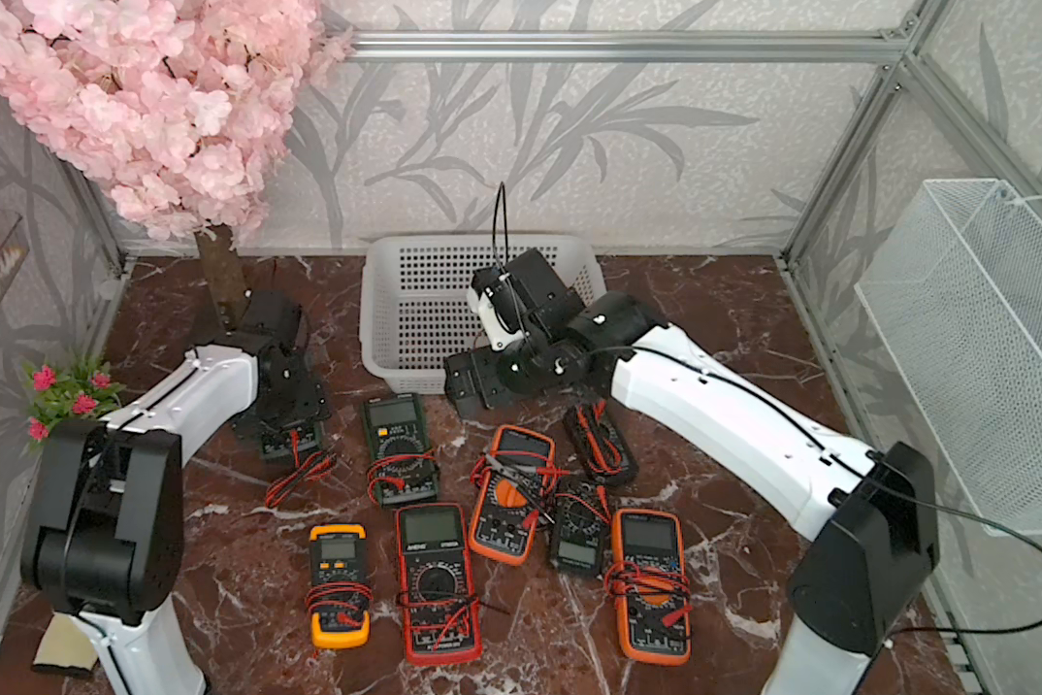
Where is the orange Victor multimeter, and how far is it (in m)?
(518, 465), 0.916 m
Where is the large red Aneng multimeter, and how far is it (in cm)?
(441, 616), 80.8 cm
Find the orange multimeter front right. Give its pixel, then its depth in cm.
(649, 580), 83.8 cm
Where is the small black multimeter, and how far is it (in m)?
(580, 510), 0.888 m
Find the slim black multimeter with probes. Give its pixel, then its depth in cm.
(602, 446), 95.0 cm
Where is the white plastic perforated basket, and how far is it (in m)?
(413, 315), 1.147 m
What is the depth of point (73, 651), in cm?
82.4
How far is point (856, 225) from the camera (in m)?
1.122
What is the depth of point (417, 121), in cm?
107.9
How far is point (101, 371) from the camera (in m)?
0.924
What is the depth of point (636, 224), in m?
1.247
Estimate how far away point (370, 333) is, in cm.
99.5
